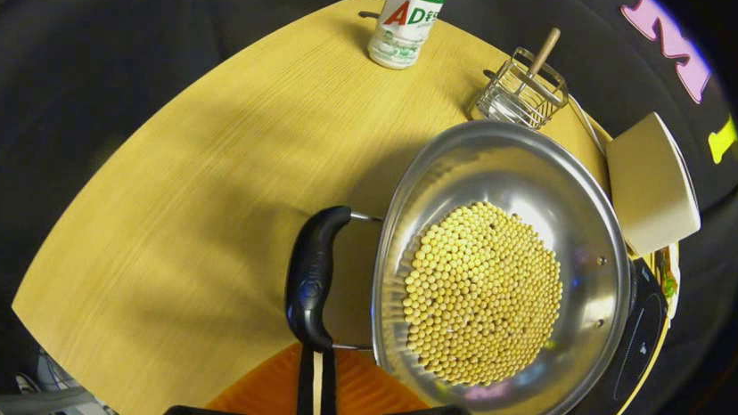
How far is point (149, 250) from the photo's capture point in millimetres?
150

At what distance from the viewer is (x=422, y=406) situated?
75mm

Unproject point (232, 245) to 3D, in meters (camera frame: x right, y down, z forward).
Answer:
(-0.090, 0.029, 0.172)

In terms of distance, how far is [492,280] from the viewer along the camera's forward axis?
0.718 ft

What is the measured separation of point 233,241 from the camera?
6.84 inches

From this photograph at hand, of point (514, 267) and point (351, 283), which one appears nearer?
point (351, 283)

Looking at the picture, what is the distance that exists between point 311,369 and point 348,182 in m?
0.156

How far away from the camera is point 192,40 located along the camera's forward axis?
400mm

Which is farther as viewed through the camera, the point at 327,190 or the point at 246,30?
the point at 246,30

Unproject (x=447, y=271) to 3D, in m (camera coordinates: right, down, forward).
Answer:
(0.062, 0.054, 0.208)

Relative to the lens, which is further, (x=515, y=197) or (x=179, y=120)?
(x=515, y=197)

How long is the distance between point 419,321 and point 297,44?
0.346m

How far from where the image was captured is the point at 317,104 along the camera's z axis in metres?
0.245

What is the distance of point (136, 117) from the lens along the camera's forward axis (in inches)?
15.77

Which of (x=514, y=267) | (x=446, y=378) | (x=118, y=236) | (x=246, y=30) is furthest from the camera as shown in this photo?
(x=246, y=30)

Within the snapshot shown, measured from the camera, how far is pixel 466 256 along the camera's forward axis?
21.8 centimetres

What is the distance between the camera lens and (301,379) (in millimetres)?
91

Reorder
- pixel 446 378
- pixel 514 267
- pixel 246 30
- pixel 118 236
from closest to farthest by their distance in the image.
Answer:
1. pixel 118 236
2. pixel 446 378
3. pixel 514 267
4. pixel 246 30

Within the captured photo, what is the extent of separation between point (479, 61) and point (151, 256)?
1.661ft

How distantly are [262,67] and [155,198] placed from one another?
0.188 meters

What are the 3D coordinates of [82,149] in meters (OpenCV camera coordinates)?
(-0.526, -0.135, 0.319)

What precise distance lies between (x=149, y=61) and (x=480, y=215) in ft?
1.971

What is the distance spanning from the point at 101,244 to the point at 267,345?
149 mm
